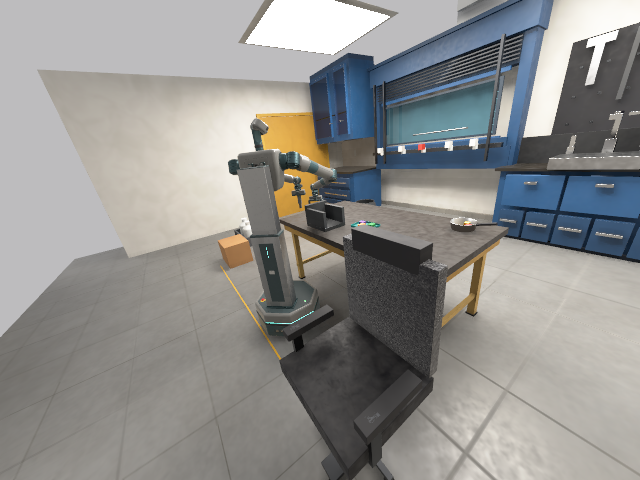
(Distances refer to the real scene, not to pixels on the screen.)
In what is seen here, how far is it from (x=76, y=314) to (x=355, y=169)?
16.845ft

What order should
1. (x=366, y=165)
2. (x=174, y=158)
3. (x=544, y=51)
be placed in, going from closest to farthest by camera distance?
1. (x=544, y=51)
2. (x=174, y=158)
3. (x=366, y=165)

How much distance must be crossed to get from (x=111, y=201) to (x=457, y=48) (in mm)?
6021

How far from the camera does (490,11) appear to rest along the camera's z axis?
2761 mm

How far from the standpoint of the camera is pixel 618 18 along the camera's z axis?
2383mm

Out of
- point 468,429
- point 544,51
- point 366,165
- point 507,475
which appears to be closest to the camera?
point 507,475

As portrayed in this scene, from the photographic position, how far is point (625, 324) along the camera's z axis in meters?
1.687

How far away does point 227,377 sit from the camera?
65.89 inches

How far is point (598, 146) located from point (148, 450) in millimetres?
4959

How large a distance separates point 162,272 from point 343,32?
14.601ft

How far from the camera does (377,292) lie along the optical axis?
1051 mm

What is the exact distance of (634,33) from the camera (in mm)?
2300

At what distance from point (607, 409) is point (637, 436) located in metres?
0.124

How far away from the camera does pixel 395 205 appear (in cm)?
544.3

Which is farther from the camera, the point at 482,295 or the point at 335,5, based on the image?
the point at 335,5

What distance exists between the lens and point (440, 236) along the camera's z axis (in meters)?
1.648

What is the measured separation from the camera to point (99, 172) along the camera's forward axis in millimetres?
3785

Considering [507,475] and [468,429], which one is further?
[468,429]

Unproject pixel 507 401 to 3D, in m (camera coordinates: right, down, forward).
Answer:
(1.094, 0.942, 1.310)

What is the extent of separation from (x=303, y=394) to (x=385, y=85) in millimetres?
4858

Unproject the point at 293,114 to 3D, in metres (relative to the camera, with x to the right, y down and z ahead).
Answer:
(-0.625, -2.960, 5.296)

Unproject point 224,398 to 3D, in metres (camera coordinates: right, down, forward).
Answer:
(-0.650, 1.079, 1.528)

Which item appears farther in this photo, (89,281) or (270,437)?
(89,281)
